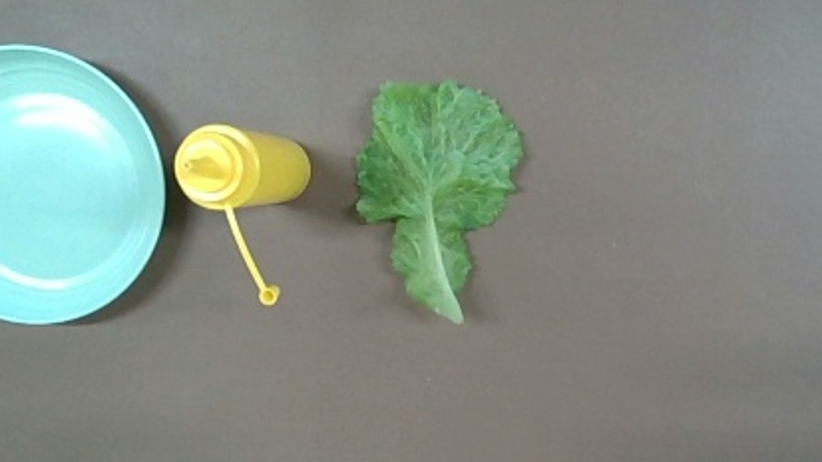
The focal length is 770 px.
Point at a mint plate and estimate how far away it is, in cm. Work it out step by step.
Position in the image: (28, 182)
Opposite edges: (14, 47), (39, 322)
Size in the image = √((39 − 14)² + (322 − 47)²) = 276 px
Physical size ≈ 19.8 cm
Depth = focal length × physical size / size in the image = 770 × 19.8 / 276 = 55.2 cm
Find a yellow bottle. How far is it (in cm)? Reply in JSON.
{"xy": [241, 166], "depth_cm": 42.2}
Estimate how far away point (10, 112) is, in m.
0.559
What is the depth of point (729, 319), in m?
0.576
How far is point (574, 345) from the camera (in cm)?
58.1
